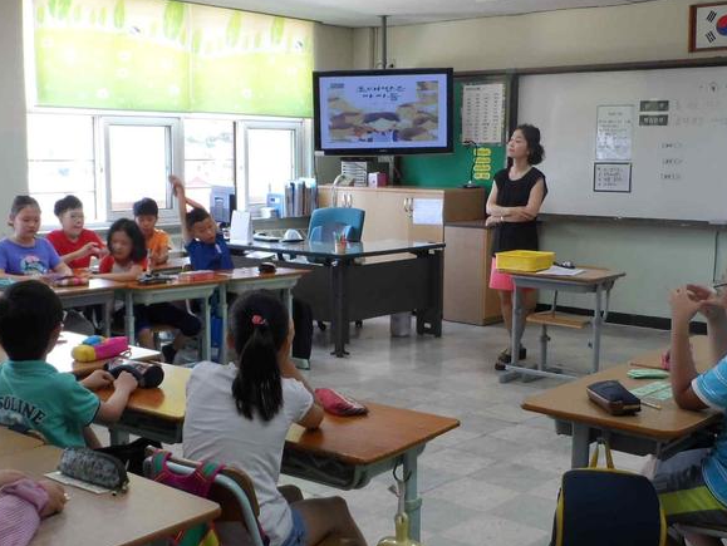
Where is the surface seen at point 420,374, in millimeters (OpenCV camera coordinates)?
(368, 668, 6074)

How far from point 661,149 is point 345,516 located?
5784mm

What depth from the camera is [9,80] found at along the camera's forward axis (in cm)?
656

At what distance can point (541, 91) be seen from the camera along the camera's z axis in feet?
26.5

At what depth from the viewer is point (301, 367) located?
6.13 m

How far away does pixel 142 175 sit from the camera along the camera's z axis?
775 centimetres

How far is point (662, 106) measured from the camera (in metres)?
7.47

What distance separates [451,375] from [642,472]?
3256 millimetres

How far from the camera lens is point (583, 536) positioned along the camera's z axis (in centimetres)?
234

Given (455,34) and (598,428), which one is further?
(455,34)

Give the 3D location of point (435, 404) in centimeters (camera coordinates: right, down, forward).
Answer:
(41, 76, 535)

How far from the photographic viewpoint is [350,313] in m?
6.64

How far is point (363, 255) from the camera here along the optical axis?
21.6 feet

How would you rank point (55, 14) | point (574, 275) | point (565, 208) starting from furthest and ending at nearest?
point (565, 208)
point (55, 14)
point (574, 275)

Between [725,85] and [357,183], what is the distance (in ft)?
11.0

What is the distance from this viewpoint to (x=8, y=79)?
6.55 m

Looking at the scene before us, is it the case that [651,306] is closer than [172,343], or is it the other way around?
[172,343]

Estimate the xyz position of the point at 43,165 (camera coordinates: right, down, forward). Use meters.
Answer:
(-2.46, -0.83, 7.06)

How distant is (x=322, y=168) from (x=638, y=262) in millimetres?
3241

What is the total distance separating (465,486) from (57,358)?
1.81 m

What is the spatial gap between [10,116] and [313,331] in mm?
2710

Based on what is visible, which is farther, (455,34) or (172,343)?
(455,34)

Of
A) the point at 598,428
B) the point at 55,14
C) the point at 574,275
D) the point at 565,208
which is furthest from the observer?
the point at 565,208
